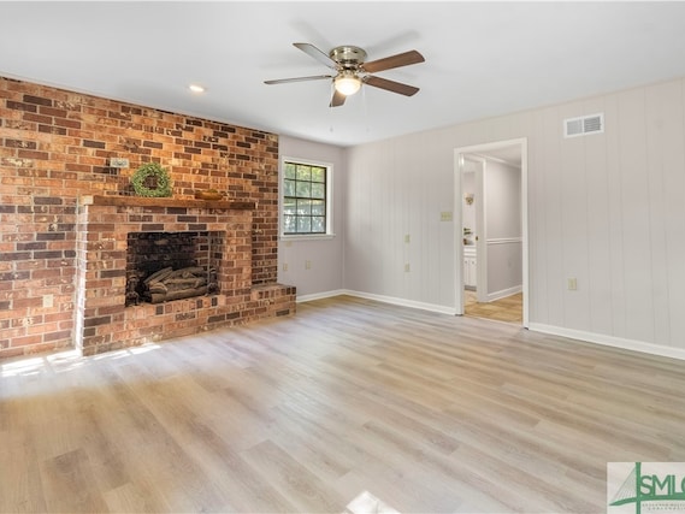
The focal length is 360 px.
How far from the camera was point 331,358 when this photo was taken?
10.2 feet

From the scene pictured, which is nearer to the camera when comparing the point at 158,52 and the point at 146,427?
the point at 146,427

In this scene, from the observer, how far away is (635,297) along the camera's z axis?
3.36m

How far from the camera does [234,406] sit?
89.3 inches

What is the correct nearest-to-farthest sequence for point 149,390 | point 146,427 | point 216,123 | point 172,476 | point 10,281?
1. point 172,476
2. point 146,427
3. point 149,390
4. point 10,281
5. point 216,123

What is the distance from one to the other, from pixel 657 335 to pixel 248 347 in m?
3.73

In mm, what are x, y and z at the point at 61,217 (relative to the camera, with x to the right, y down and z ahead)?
(-2598, -368, 3375)

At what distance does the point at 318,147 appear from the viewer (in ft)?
18.6

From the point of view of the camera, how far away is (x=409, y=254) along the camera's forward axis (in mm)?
5203

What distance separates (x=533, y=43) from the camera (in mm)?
2549

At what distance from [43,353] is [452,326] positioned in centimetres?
400

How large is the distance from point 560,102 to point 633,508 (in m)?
3.63

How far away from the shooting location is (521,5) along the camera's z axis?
2109mm

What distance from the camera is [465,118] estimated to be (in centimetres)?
432

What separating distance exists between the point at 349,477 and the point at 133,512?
87 centimetres

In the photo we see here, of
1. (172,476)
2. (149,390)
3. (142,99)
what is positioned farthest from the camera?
(142,99)

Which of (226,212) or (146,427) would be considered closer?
(146,427)

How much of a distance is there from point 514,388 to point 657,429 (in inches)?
29.8

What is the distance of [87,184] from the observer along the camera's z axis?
3.54 meters

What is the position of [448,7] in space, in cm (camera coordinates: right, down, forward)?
(63, -148, 214)

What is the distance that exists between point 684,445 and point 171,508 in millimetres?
2459

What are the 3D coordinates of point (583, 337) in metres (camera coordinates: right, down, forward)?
(2.43, 0.82, 3.64)

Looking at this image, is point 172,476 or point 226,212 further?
point 226,212
